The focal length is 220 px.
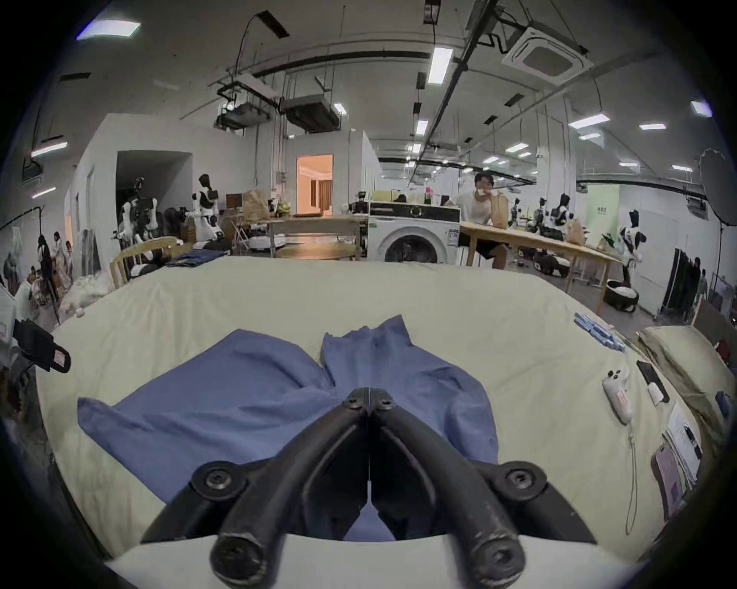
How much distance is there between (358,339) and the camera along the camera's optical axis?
0.370 meters

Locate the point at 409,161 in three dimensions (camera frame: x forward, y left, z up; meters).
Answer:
(6.406, -1.381, 4.496)

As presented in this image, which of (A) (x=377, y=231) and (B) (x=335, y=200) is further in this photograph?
(B) (x=335, y=200)

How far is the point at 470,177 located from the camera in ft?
20.107

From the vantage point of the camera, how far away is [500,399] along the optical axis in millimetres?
255

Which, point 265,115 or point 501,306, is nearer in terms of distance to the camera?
point 501,306

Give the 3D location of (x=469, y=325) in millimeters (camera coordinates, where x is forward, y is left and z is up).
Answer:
(453, -226, -68)

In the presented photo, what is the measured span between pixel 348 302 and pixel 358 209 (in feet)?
7.688

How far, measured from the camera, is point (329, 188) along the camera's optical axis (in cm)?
584.2

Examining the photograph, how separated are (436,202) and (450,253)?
341 mm

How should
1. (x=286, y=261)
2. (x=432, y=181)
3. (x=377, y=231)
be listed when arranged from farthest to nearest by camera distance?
(x=432, y=181), (x=377, y=231), (x=286, y=261)

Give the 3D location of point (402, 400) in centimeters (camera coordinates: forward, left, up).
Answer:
(26.0, -4.5, -13.8)

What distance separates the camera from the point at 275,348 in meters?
0.346

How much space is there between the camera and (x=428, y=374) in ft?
0.987

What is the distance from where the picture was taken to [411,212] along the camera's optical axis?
49.52 inches

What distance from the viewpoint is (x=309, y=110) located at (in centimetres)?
376.8

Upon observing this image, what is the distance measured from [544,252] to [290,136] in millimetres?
7141

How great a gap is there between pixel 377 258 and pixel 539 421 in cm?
129.0

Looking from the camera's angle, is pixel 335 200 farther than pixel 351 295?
Yes

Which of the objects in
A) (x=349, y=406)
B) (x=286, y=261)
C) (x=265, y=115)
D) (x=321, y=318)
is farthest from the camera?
(x=265, y=115)

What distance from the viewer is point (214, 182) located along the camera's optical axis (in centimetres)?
389.4

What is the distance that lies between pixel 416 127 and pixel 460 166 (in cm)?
197.5

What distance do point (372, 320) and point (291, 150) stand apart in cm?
692.8
